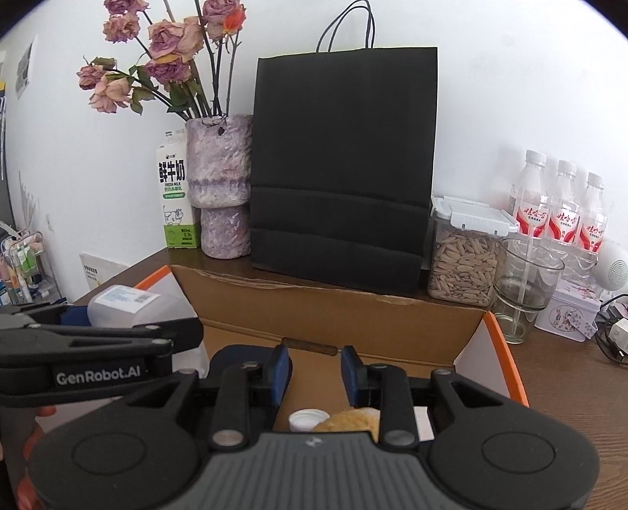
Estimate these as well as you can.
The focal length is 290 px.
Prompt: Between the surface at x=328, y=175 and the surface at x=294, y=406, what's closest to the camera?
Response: the surface at x=294, y=406

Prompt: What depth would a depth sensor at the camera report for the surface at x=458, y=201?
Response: 38.8 centimetres

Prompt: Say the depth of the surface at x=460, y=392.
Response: 7.8 centimetres

